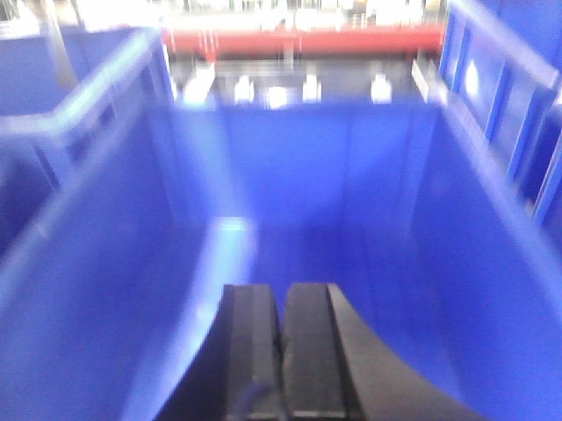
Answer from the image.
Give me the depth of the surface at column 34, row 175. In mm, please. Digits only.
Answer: 408
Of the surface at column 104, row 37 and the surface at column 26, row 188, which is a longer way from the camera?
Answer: surface at column 104, row 37
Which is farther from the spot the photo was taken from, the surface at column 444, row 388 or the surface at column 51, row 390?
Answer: surface at column 444, row 388
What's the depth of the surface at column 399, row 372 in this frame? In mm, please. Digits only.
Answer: 76
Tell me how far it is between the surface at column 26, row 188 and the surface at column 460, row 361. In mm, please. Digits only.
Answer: 430
